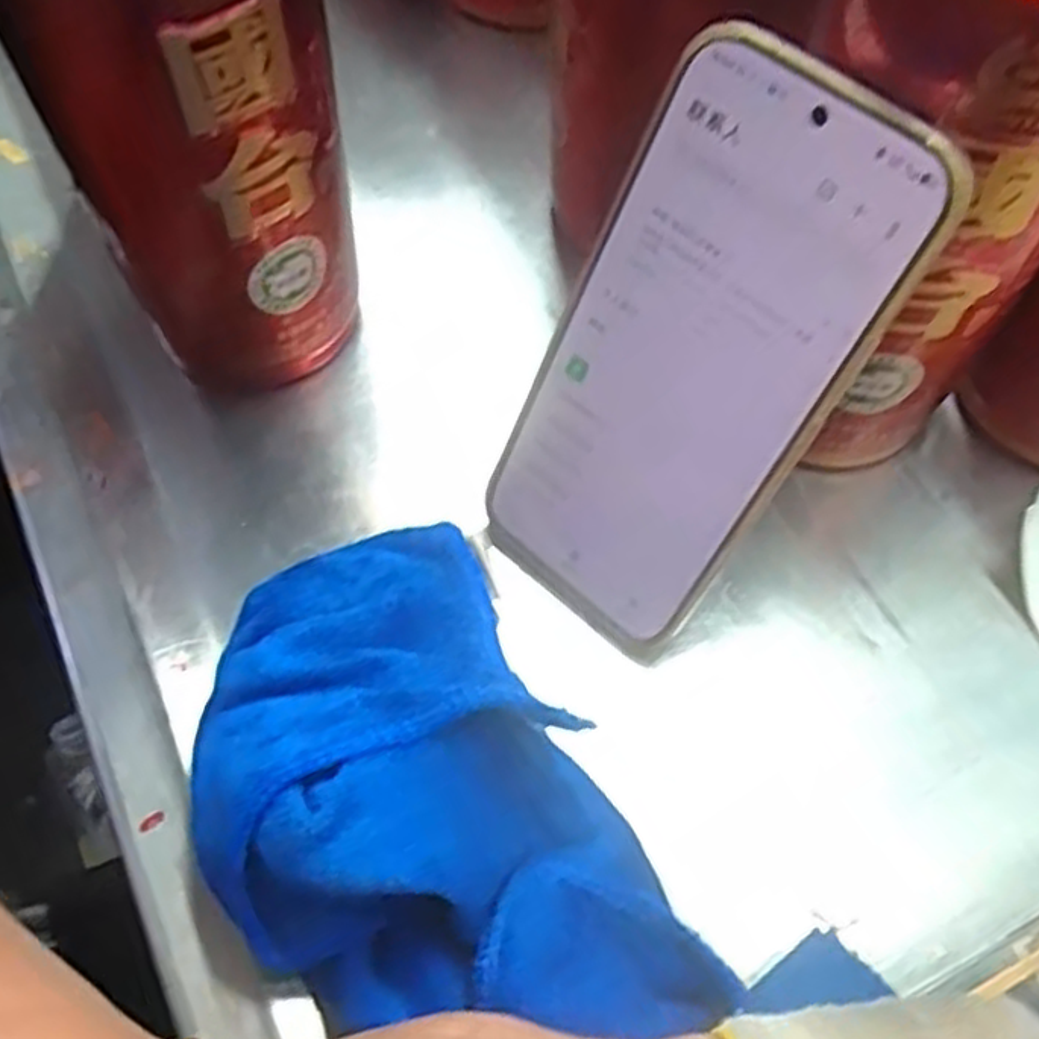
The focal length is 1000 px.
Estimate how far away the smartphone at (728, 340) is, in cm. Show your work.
Edge pixels: (859, 83), (528, 576)
True size across the line of sight ≈ 15.7 cm
Size in pixels = √((859 - 528)² + (576 - 83)²) = 594 px
Distance from the camera = focal length × true size / size in pixels = 1000 × 15.7 / 594 = 26.4 cm
